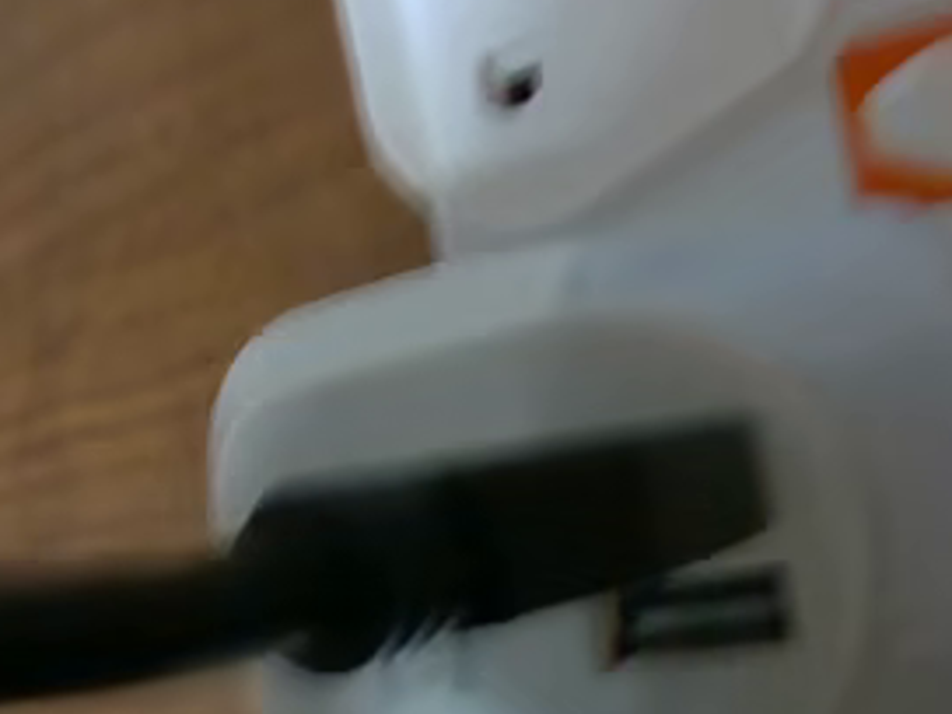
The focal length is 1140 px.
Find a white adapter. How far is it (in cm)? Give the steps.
Location: (568, 15)
Opposite edges: (351, 59), (796, 59)
Apparent span = 796 − 351 = 445 px
Actual span ≈ 4.5 cm
Depth = focal length × actual span ÷ apparent span = 1140 × 4.5 ÷ 445 = 11.5 cm
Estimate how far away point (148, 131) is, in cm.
16.7
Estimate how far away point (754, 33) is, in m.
0.10
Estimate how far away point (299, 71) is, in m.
0.15
